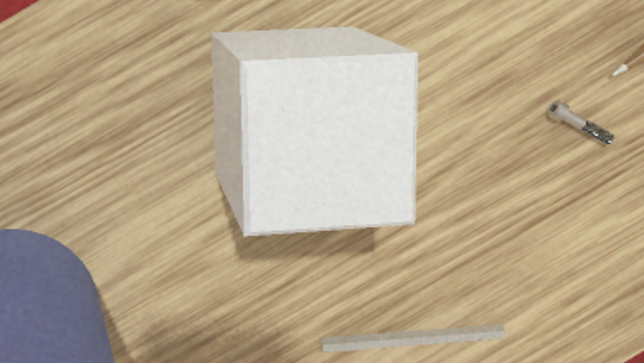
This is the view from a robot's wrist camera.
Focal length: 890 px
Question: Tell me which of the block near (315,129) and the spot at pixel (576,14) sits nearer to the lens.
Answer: the block near (315,129)

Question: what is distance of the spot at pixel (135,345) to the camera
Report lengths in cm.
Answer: 28.0 cm

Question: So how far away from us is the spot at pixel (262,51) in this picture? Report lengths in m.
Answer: 0.218 m

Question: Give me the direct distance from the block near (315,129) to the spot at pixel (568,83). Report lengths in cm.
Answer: 11.4 cm

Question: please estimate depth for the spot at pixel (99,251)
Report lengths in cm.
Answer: 26.9 cm

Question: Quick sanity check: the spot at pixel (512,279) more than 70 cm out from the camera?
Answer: no

